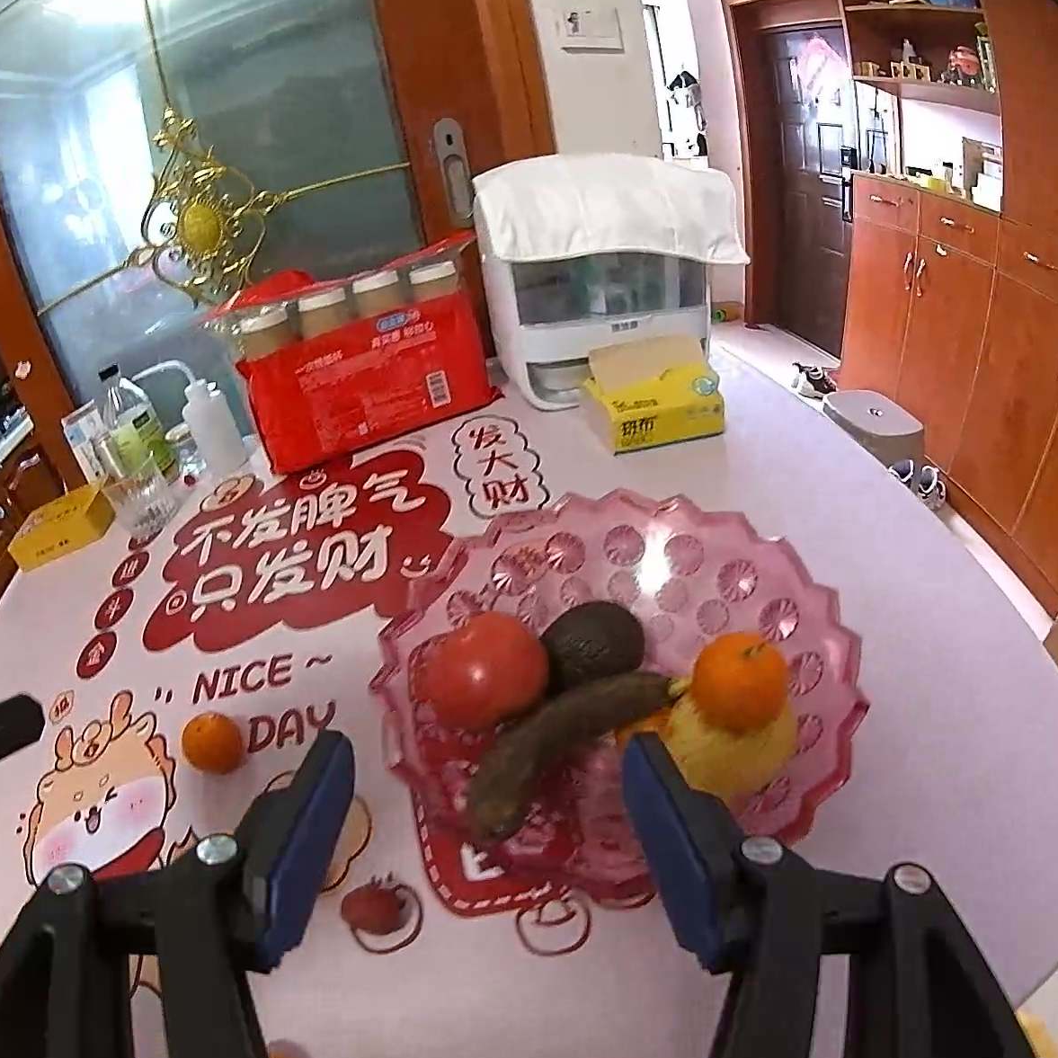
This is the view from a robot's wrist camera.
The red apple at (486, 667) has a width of 0.067m.
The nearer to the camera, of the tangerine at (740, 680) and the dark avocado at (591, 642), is the tangerine.
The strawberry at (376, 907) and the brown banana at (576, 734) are 0.138m apart.
